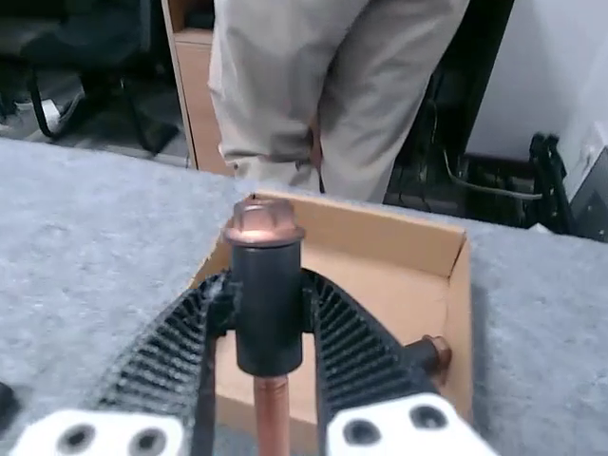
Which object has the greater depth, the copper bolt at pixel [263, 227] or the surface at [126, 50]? surface at [126, 50]
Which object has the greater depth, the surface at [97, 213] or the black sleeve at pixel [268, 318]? surface at [97, 213]
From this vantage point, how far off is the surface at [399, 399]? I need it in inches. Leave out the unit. 3.3
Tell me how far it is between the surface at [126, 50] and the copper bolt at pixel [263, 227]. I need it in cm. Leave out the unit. 160.7
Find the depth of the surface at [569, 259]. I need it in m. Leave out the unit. 0.322
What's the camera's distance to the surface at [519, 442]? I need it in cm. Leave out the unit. 22.2
